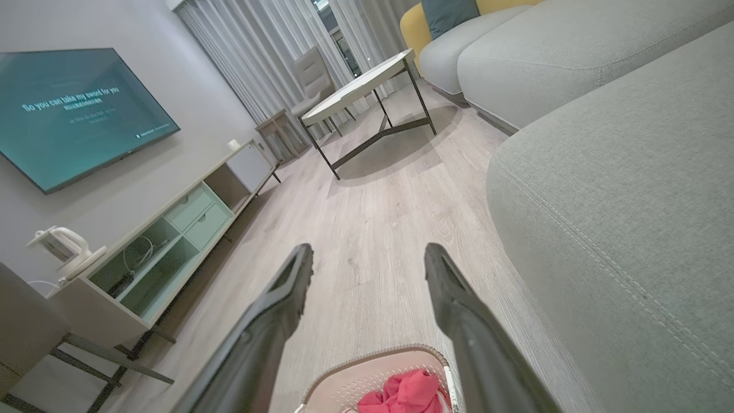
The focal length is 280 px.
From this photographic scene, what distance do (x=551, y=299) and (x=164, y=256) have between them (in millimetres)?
2007

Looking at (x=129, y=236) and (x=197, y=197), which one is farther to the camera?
(x=197, y=197)

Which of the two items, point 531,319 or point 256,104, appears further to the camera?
point 256,104

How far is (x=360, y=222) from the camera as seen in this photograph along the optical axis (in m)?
1.328

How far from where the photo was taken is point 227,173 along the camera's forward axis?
230.6 centimetres

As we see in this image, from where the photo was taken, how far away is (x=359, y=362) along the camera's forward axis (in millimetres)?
532

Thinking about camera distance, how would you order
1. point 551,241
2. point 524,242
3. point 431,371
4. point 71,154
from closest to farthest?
point 551,241 → point 524,242 → point 431,371 → point 71,154

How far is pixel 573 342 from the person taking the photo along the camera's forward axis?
348 mm

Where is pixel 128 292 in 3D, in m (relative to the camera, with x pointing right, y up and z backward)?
(-1.168, -0.429, -1.370)

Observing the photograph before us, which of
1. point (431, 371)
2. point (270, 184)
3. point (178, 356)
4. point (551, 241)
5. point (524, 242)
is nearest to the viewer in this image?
point (551, 241)

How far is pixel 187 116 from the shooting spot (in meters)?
3.025

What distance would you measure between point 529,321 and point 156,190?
2694 millimetres

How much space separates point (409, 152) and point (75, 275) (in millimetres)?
1783

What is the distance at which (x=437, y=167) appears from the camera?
134.7 centimetres

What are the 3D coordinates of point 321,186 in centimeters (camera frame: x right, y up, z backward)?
(-32.9, 13.9, -209.5)

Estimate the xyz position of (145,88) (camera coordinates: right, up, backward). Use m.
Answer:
(-2.003, 1.063, -2.533)

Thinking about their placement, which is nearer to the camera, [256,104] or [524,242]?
[524,242]

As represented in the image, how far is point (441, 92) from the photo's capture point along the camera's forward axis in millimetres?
2220

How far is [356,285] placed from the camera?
3.175ft

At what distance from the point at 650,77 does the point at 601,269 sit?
0.324 metres

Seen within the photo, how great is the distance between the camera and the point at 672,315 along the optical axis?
196 mm

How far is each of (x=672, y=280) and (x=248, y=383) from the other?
293 millimetres

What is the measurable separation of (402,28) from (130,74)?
2.561 metres
